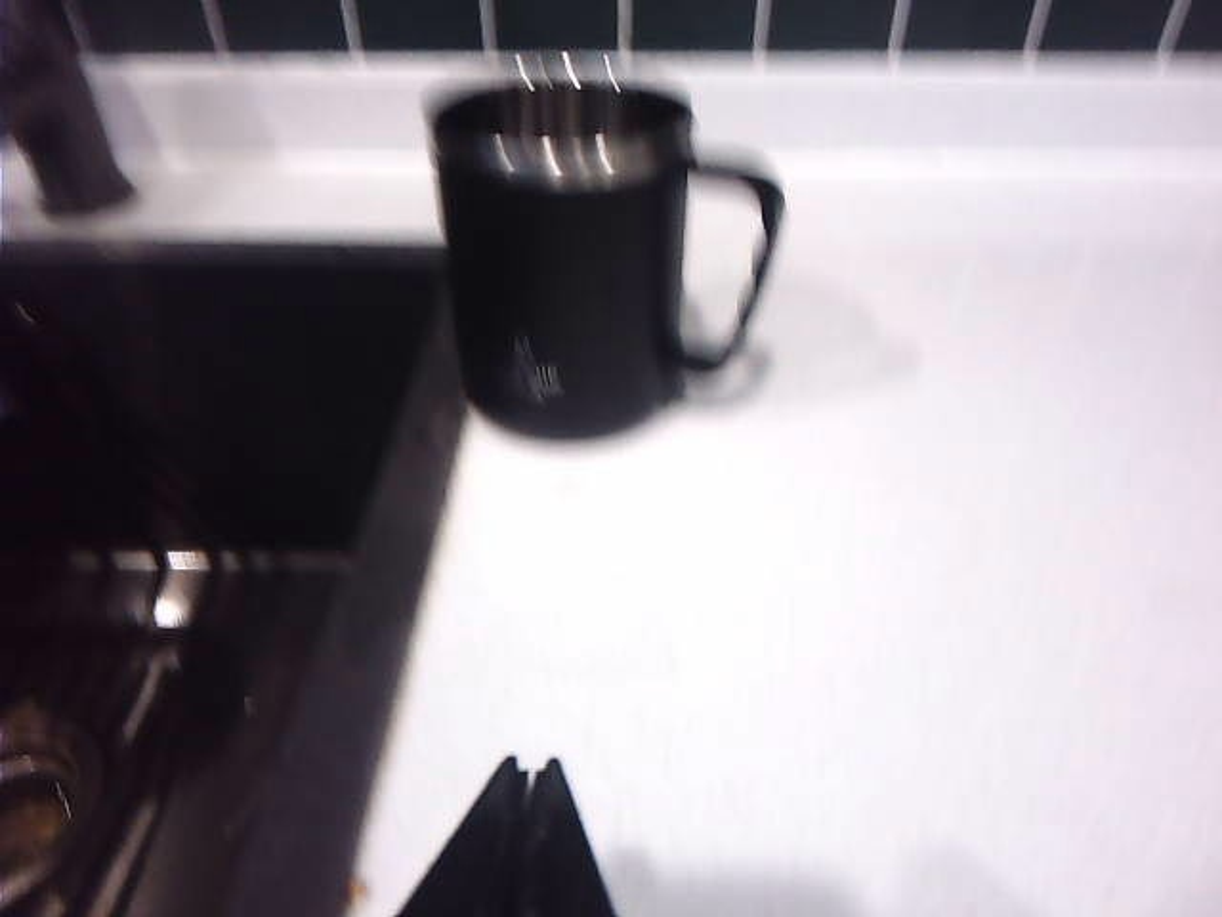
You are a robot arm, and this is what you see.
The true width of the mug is 11 cm.
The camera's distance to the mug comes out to 26 cm.
